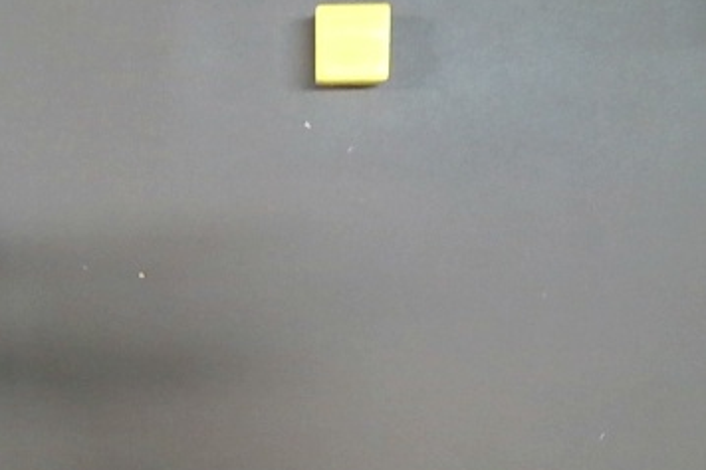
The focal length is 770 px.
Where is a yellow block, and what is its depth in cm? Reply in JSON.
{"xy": [353, 30], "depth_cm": 51.3}
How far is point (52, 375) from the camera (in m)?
0.63
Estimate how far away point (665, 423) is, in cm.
61.7
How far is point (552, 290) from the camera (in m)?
0.60
